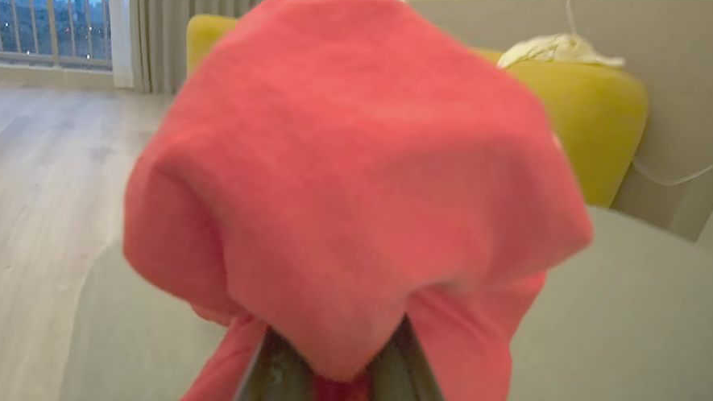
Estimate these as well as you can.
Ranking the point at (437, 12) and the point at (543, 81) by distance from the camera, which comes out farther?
the point at (437, 12)
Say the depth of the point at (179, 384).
approx. 12.7 inches
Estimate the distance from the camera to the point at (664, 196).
approx. 43.6 inches
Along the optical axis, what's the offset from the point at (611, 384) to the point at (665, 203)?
approx. 27.7 inches
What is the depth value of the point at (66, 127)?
approx. 81.8 inches
